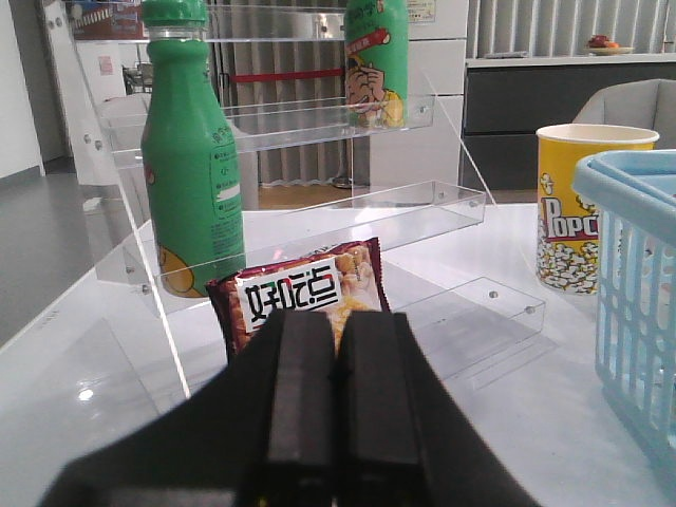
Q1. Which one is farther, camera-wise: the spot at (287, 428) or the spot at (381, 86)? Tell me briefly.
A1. My answer is the spot at (381, 86).

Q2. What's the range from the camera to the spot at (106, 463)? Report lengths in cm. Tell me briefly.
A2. About 6.0 centimeters.

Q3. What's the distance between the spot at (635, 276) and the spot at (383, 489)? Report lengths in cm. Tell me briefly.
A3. 33.5 centimeters

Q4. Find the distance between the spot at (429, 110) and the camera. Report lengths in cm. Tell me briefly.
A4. Around 56.9 centimeters.

